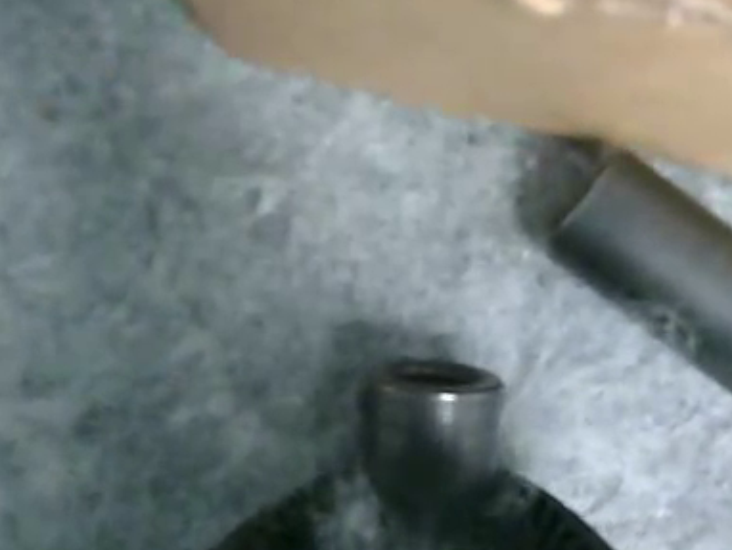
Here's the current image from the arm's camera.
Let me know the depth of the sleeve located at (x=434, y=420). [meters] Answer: ~0.100 meters.
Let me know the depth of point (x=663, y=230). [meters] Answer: ~0.108 meters.
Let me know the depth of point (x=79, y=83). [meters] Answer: ~0.135 meters.
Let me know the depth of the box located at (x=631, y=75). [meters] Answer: ~0.099 meters.
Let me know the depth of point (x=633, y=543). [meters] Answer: ~0.114 meters.
